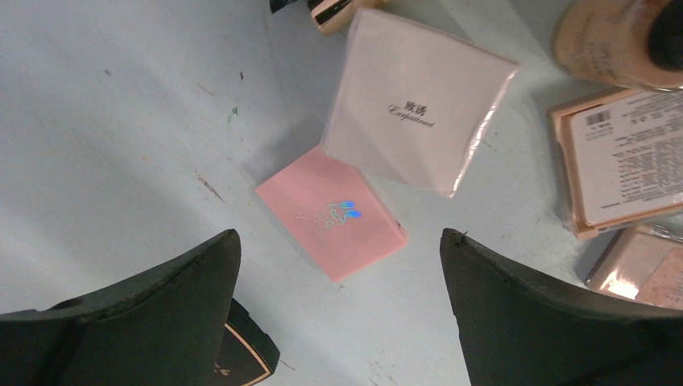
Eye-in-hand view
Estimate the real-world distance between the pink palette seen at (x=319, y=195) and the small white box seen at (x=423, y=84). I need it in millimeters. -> 85
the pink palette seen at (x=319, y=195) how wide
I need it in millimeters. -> 72
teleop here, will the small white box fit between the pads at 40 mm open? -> nope
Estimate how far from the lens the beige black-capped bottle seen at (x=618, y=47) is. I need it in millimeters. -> 111
